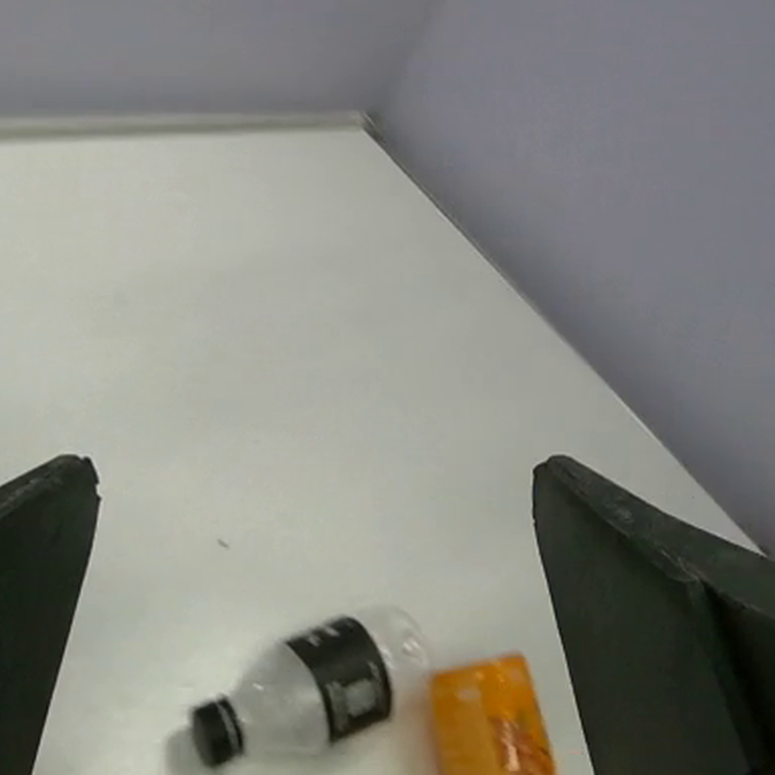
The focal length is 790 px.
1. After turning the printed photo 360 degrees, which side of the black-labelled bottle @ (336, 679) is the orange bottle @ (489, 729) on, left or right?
Right
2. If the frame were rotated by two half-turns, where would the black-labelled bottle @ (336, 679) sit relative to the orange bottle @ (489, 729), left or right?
Left
